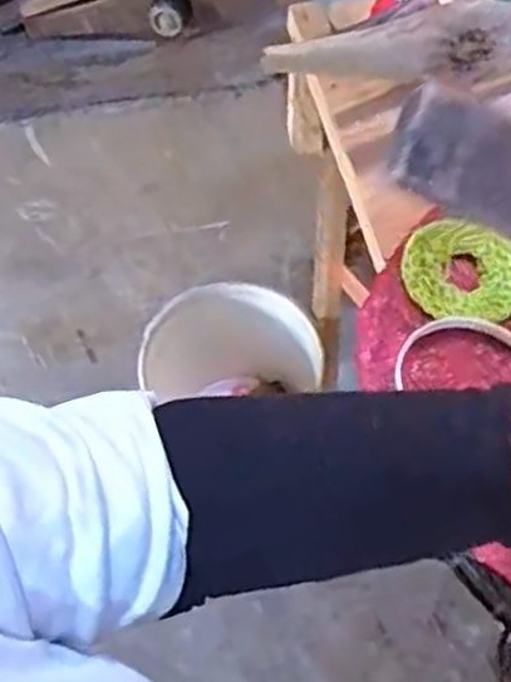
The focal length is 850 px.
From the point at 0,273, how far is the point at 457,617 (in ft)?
2.762

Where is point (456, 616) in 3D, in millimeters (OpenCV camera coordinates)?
(302, 410, 1332)

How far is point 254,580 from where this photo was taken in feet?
1.285

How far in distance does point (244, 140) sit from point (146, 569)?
0.728 meters

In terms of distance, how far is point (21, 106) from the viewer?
3.001 feet

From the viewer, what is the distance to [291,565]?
381mm

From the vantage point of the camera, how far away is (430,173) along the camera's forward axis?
162 mm

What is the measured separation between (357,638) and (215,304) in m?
0.597

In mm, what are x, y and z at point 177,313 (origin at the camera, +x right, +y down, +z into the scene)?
(-104, -39, 1137)

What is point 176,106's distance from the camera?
941 mm

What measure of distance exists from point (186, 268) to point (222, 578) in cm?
79.4

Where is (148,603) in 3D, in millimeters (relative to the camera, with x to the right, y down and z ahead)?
(-43, 106, 356)

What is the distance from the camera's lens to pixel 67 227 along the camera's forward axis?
107.2cm

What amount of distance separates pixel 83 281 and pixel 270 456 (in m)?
0.815

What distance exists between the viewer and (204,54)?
0.891m

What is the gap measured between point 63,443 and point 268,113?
708mm

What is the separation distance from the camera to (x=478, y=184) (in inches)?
6.41

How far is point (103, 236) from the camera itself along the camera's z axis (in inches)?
43.14
